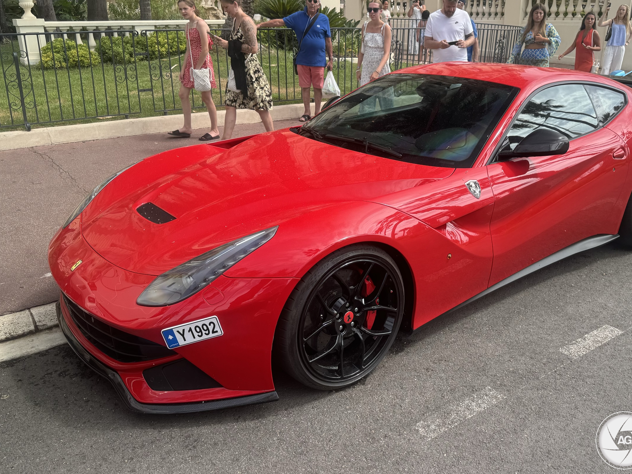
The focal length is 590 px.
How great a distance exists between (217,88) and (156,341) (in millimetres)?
8634

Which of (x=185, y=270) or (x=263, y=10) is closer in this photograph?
(x=185, y=270)

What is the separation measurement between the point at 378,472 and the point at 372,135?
6.45 ft

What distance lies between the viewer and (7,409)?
2.79 meters

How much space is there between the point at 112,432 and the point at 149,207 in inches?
43.2

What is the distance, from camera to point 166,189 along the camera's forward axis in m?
3.22

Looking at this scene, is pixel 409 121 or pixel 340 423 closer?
pixel 340 423

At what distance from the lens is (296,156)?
3.44m

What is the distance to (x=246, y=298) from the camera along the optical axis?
7.89 feet

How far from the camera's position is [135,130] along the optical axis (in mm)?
8016

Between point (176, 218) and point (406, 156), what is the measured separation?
1295 millimetres

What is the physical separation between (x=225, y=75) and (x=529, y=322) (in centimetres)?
977

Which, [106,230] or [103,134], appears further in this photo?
[103,134]

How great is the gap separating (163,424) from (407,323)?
1272mm

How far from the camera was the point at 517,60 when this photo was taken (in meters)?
9.32

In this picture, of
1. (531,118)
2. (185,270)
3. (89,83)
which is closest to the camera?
(185,270)

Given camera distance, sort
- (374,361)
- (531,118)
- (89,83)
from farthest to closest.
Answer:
(89,83) > (531,118) > (374,361)

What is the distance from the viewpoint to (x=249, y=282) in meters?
2.42

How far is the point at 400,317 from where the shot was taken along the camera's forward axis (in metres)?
2.92

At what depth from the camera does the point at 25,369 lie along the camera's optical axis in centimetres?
313

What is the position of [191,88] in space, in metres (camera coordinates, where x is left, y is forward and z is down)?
(1.58, 7.53, -1.89)

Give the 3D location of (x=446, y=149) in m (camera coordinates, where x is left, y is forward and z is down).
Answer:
(-0.73, 3.26, -0.49)

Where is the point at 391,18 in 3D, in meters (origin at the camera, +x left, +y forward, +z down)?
(-2.92, 22.49, -8.43)
